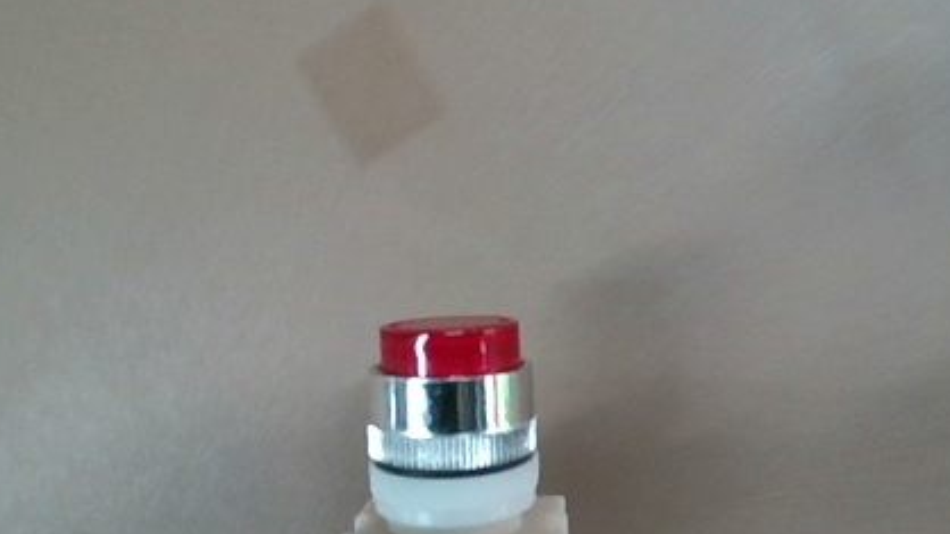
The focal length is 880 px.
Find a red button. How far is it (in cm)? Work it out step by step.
Location: (435, 346)
Edges: (380, 346), (519, 346)
Apparent size = 519 - 380 = 139 px
Real size ~ 2.3 cm
Depth = focal length * real size / apparent size = 880 * 2.3 / 139 = 14.6 cm
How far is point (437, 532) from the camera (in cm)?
14.1
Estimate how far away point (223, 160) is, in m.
0.20
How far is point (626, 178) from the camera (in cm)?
18.9
